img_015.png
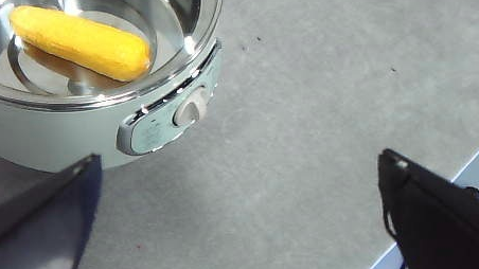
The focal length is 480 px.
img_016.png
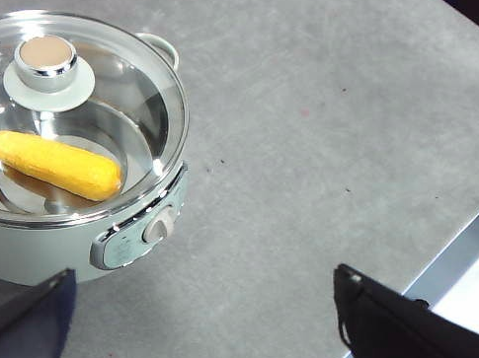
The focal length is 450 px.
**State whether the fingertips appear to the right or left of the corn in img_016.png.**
Right.

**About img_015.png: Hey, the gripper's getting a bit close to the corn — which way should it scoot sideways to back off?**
Right.

